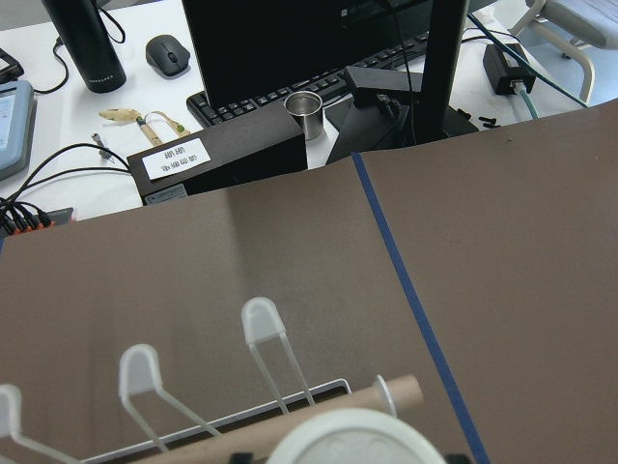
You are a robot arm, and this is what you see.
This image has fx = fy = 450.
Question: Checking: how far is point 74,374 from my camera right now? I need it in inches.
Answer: 15 inches

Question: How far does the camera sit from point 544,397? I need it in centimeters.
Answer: 35 centimeters

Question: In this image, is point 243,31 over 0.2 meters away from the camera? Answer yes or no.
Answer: yes

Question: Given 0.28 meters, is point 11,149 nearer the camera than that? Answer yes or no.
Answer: no

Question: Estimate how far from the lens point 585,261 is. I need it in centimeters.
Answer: 42 centimeters

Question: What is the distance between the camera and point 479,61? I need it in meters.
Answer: 0.78 meters

